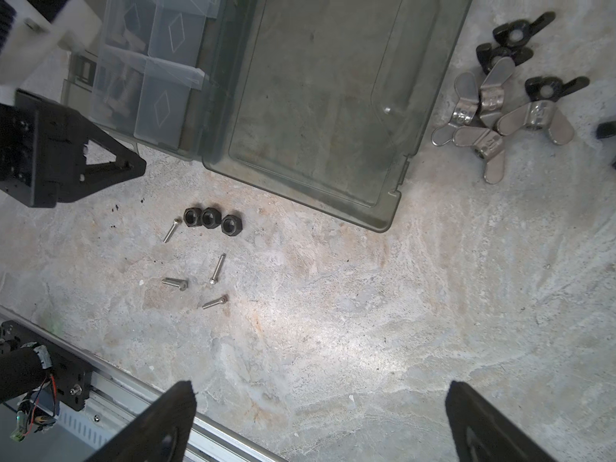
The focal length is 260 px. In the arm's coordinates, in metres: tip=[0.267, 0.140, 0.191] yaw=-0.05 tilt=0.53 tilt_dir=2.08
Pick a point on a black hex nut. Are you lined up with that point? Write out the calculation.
Black hex nut: pixel (232, 222)
Going straight down, the gripper lands at: (368, 295)
Error right in the image: about -0.158 m
Error up in the image: about 0.072 m
Image right, in the arm's axes = (cos(yaw), sin(yaw)) = (cos(-0.05), sin(-0.05)) = (0.999, -0.050)
Image up, in the arm's axes = (-sin(yaw), cos(yaw)) = (0.050, 0.999)
Move = error right * image right + error up * image up = -0.158 * (0.999, -0.050) + 0.072 * (0.050, 0.999) = (-0.154, 0.080) m
Goal = tip + move = (0.267, 0.140) + (-0.154, 0.080) = (0.113, 0.220) m
Length of the move = sqrt((-0.154)^2 + 0.080^2) = 0.174 m
Lined up (within 0.02 m)? 0.174 >= 0.02, so no
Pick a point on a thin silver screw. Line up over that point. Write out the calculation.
Thin silver screw: pixel (214, 278)
Going straight down, the gripper lands at: (368, 295)
Error right in the image: about -0.183 m
Error up in the image: about 0.011 m
Image right, in the arm's axes = (cos(yaw), sin(yaw)) = (cos(-0.05), sin(-0.05)) = (0.999, -0.050)
Image up, in the arm's axes = (-sin(yaw), cos(yaw)) = (0.050, 0.999)
Move = error right * image right + error up * image up = -0.183 * (0.999, -0.050) + 0.011 * (0.050, 0.999) = (-0.182, 0.020) m
Goal = tip + move = (0.267, 0.140) + (-0.182, 0.020) = (0.085, 0.160) m
Length of the move = sqrt((-0.182)^2 + 0.020^2) = 0.183 m
Lined up before moving (within 0.02 m)? 0.183 >= 0.02, so no
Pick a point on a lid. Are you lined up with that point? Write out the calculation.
Lid: pixel (340, 66)
Going straight down, the gripper lands at: (368, 295)
Error right in the image: about -0.027 m
Error up in the image: about 0.214 m
Image right, in the arm's axes = (cos(yaw), sin(yaw)) = (cos(-0.05), sin(-0.05)) = (0.999, -0.050)
Image up, in the arm's axes = (-sin(yaw), cos(yaw)) = (0.050, 0.999)
Move = error right * image right + error up * image up = -0.027 * (0.999, -0.050) + 0.214 * (0.050, 0.999) = (-0.016, 0.215) m
Goal = tip + move = (0.267, 0.140) + (-0.016, 0.215) = (0.251, 0.355) m
Length of the move = sqrt((-0.016)^2 + 0.215^2) = 0.216 m
Lined up (within 0.02 m)? 0.216 >= 0.02, so no
